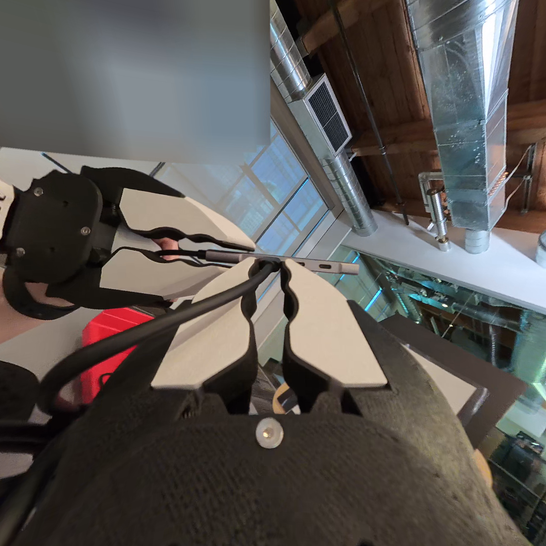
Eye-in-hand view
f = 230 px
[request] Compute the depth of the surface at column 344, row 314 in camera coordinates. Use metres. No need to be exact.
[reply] 0.09
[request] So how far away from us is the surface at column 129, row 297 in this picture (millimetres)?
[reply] 141
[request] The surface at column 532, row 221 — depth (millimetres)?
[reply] 2417
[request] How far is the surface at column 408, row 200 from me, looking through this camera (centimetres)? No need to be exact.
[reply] 351
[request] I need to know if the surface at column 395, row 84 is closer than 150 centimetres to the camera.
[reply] nope
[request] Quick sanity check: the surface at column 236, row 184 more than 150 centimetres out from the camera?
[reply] yep
